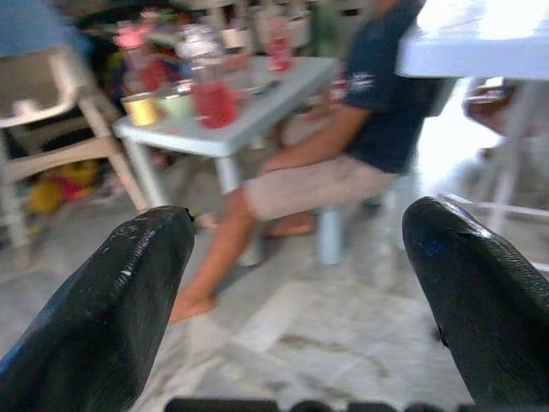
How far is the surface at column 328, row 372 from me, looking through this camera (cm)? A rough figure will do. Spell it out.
Eighty-nine centimetres

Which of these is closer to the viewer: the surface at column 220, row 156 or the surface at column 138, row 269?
The surface at column 138, row 269

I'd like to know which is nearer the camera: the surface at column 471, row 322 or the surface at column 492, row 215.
The surface at column 471, row 322

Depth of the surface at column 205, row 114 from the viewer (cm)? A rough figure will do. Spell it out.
Ninety-nine centimetres

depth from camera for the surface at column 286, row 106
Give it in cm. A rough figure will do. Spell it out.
One hundred twelve centimetres

